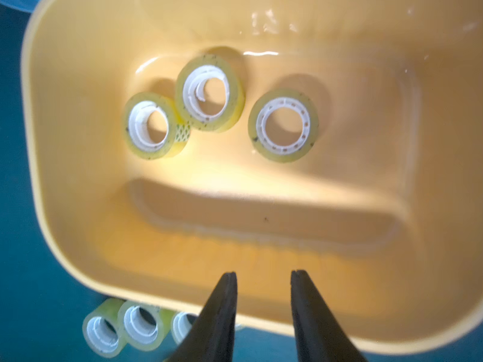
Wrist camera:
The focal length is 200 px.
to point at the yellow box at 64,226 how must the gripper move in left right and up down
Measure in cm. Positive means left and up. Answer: +12.1, +0.6
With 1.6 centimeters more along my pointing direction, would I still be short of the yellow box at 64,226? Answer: yep
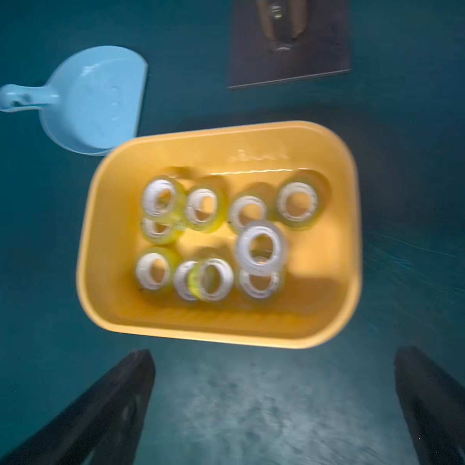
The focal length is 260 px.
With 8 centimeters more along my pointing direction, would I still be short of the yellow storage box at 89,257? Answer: yep
